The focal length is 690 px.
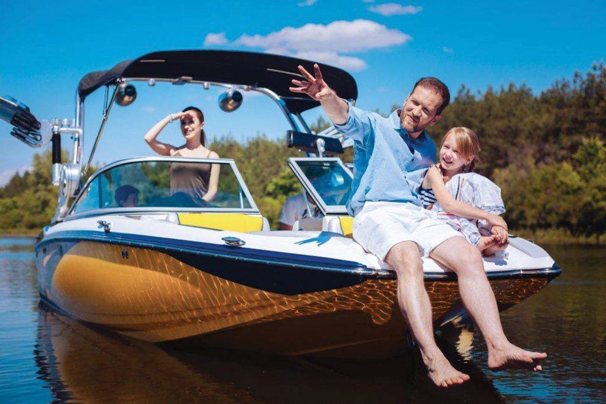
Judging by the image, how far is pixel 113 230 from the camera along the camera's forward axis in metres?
4.93

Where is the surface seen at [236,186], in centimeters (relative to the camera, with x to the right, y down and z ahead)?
(-60, -14, 621)

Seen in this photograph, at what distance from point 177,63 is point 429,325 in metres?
4.63

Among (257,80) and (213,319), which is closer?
(213,319)

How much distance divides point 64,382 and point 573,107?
35.0 metres

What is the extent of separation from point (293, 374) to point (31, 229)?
136ft

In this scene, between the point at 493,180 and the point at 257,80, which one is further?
the point at 493,180

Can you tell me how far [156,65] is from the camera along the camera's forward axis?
680cm

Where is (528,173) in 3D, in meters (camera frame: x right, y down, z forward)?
(12.11, -1.56, 36.94)

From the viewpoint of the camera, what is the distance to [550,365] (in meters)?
4.55

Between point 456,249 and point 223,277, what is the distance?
4.80ft

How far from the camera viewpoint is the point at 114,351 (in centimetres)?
512

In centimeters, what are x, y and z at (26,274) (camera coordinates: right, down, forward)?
(-464, 121, 1151)

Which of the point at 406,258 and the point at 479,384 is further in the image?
the point at 479,384

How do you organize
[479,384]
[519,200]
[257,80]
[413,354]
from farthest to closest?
[519,200] → [257,80] → [413,354] → [479,384]

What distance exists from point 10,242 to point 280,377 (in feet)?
79.2

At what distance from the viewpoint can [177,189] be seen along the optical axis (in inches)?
233

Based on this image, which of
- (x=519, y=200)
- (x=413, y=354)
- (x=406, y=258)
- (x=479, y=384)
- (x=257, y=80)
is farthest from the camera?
(x=519, y=200)

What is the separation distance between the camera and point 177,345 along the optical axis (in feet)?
16.9

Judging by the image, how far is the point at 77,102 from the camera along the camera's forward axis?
7117 millimetres

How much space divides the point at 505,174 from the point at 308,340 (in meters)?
32.5

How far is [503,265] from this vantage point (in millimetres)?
3836

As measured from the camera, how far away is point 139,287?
4.76 m
